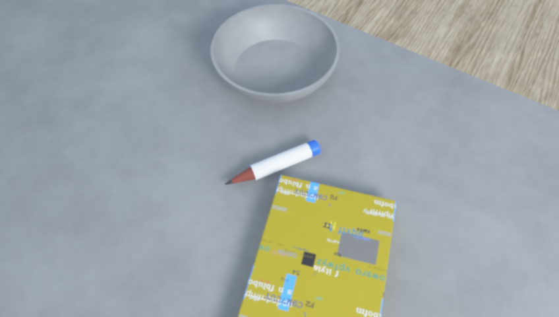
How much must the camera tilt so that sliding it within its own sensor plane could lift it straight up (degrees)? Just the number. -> 58
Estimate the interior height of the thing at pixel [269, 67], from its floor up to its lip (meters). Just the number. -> 0.03
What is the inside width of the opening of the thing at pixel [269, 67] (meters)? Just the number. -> 0.11
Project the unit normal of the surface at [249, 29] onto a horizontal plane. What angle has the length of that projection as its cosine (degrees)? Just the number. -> 34
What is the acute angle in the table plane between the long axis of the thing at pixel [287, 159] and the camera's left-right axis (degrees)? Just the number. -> 25
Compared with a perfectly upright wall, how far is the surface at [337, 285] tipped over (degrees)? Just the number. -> 90
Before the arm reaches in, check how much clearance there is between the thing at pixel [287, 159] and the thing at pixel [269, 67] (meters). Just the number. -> 0.04
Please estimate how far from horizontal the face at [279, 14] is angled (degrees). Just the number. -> 68
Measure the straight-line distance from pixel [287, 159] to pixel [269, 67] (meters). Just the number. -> 0.11
